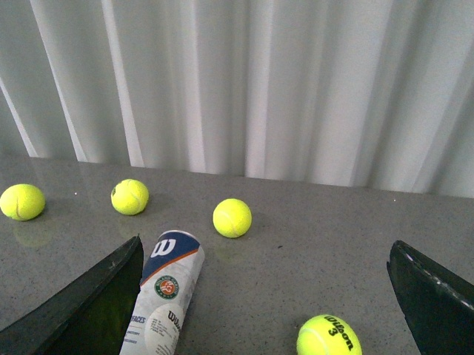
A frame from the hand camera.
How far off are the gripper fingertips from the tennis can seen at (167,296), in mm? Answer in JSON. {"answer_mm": 272}
